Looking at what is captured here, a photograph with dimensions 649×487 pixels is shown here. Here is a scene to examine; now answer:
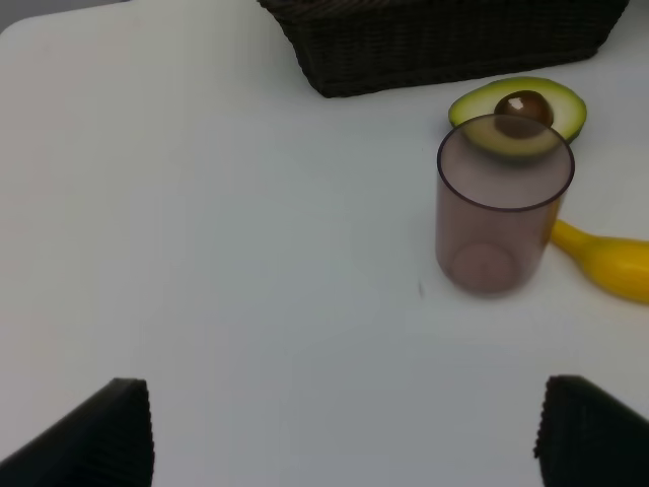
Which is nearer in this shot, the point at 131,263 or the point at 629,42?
the point at 131,263

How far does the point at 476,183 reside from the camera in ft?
1.138

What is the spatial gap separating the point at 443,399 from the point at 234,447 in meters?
0.115

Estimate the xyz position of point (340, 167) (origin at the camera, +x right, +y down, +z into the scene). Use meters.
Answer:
(0.012, -0.051, 0.440)

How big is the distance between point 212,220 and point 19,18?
318mm

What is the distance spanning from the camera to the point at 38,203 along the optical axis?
1.423ft

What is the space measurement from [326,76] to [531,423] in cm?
27.9

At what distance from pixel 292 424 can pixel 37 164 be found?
0.275 meters

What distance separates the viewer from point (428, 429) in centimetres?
32.7

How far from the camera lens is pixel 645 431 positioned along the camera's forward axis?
0.089 meters

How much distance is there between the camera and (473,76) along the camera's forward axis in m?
0.485

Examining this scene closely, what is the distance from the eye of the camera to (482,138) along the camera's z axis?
0.331m

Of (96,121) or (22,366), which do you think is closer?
(22,366)

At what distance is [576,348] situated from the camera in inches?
13.69

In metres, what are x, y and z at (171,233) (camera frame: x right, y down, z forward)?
(-0.102, -0.004, 0.413)

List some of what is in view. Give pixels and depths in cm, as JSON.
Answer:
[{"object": "translucent mauve cup", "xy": [504, 217], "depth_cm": 30.1}]

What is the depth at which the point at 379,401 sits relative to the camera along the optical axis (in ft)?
1.109

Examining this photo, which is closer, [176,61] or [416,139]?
[416,139]
